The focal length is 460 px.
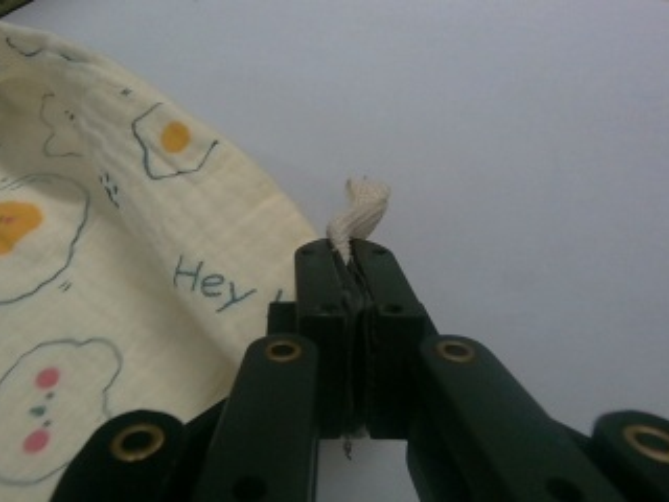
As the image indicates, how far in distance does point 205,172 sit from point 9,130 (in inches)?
5.75

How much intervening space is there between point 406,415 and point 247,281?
9.3 centimetres

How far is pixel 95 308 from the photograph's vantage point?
0.178 metres

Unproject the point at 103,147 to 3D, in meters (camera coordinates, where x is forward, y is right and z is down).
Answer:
(0.190, -0.100, -0.045)

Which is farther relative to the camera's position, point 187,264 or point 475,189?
point 475,189

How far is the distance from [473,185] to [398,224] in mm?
44

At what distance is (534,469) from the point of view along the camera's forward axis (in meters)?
0.051

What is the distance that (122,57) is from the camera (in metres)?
0.300

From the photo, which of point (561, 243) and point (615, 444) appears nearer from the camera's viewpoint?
point (615, 444)

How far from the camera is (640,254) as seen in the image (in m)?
0.195

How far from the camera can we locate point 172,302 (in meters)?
0.178

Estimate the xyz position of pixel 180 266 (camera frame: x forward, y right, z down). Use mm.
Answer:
(164, -57, 6)

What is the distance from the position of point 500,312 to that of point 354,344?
11.5cm

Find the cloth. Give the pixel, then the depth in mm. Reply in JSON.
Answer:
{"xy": [67, 262], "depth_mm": 191}

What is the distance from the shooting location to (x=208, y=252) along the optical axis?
16.5cm

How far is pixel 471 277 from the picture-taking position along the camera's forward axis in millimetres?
189

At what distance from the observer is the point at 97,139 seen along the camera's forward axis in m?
0.192

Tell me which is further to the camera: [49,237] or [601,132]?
[601,132]
